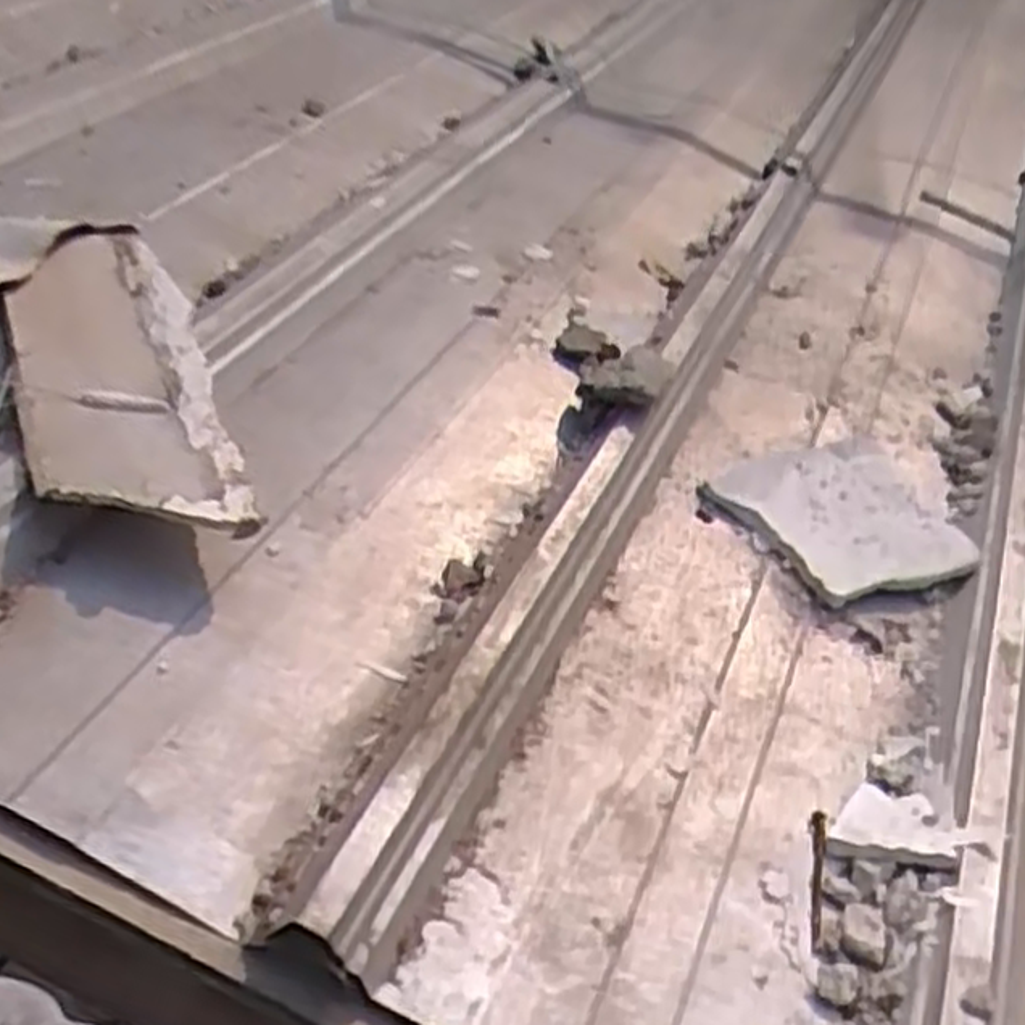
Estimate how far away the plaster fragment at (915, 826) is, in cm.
59.1
